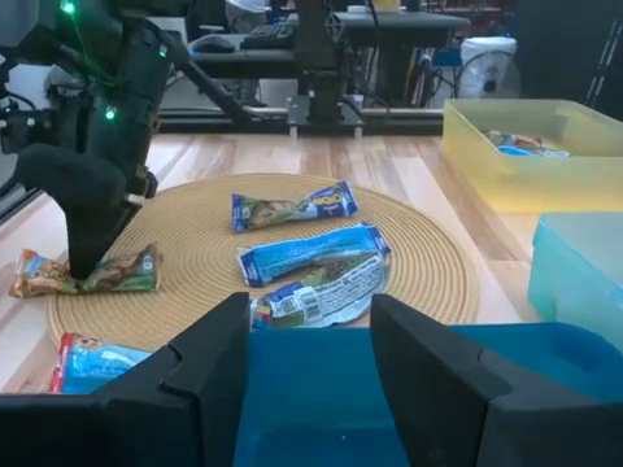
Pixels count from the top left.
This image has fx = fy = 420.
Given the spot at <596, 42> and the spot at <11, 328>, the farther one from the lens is the spot at <596, 42>.
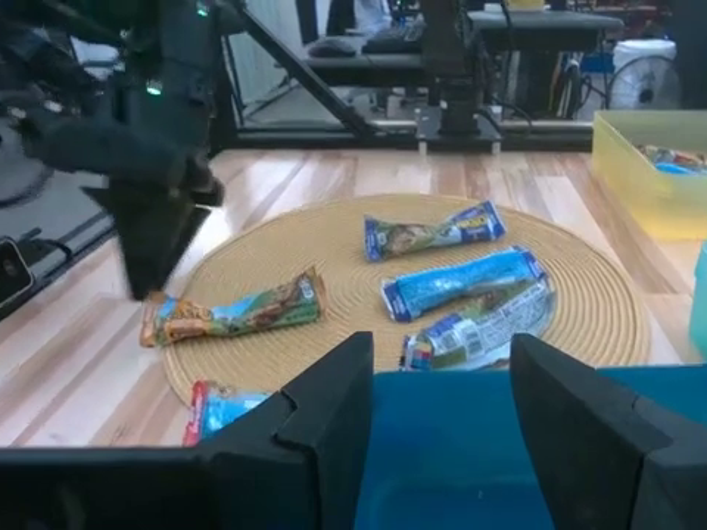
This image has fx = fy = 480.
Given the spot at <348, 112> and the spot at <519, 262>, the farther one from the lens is the spot at <348, 112>.
